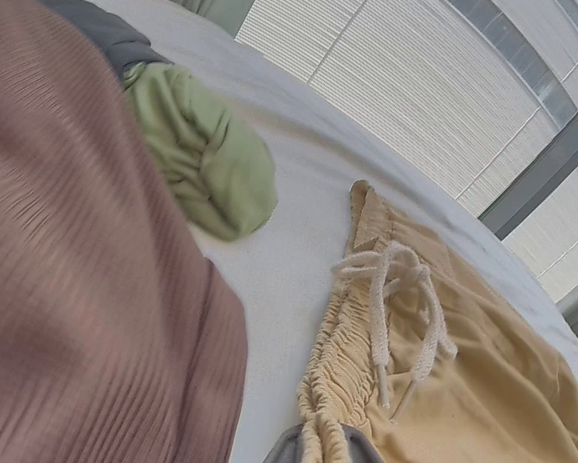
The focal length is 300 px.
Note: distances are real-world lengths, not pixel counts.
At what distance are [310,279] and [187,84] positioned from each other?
13.9 cm

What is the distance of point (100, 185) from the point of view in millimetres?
100

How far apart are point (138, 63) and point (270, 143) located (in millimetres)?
155

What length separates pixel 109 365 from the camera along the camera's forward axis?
0.063m

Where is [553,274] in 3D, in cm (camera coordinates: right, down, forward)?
(142.1, 19.0, 125.3)

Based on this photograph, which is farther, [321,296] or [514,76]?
[514,76]

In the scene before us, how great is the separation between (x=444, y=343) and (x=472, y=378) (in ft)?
0.143

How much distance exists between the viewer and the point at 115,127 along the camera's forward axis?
0.122 metres

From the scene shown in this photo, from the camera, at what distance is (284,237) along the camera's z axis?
0.198 m

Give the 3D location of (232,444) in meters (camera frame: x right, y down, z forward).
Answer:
(-0.019, 0.067, 0.081)

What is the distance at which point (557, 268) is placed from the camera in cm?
123.6

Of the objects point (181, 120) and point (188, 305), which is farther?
point (181, 120)

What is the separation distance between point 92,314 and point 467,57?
4.485 ft

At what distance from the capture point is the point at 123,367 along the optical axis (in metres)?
0.067

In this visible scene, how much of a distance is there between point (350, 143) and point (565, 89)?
109.1 centimetres

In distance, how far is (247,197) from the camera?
0.169 m

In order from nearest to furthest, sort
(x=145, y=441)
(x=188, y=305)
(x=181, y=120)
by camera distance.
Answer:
(x=145, y=441) < (x=188, y=305) < (x=181, y=120)

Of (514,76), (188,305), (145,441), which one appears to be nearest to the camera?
(145,441)

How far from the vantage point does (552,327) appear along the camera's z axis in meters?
0.580

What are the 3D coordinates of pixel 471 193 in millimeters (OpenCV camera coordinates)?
(844, -197, 1260)

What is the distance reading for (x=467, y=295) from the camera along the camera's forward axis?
0.633ft

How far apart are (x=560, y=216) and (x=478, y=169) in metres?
0.491

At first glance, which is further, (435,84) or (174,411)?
(435,84)
